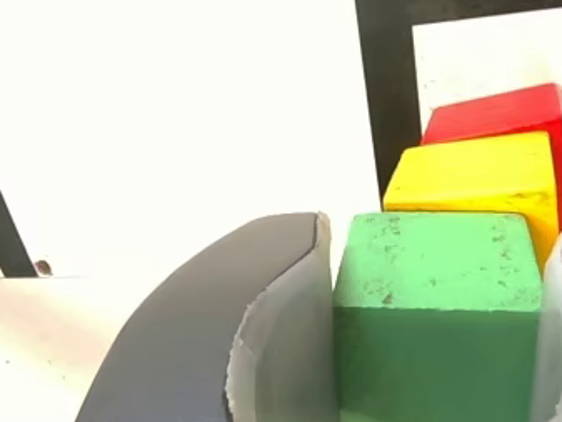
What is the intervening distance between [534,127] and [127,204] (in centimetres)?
17.2

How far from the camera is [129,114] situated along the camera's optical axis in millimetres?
264

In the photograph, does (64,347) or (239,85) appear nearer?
(239,85)

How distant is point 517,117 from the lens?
0.19 m

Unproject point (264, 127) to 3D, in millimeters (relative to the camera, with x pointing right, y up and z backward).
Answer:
(-6, 31, -249)

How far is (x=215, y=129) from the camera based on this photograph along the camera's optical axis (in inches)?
10.05

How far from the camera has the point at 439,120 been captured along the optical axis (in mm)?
210

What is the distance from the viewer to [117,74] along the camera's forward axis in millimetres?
259

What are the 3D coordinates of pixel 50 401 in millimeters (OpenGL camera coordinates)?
(-125, -104, -355)

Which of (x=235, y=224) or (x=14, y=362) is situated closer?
(x=235, y=224)

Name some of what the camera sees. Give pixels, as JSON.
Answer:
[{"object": "green cube", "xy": [437, 384]}]

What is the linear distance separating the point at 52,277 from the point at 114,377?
247 mm

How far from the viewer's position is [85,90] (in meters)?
0.27

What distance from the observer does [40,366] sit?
0.35 m

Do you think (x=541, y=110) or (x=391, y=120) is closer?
(x=541, y=110)

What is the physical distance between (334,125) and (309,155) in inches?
0.61

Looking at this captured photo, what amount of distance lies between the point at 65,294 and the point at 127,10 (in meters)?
0.14

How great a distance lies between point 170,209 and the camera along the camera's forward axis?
27.8cm
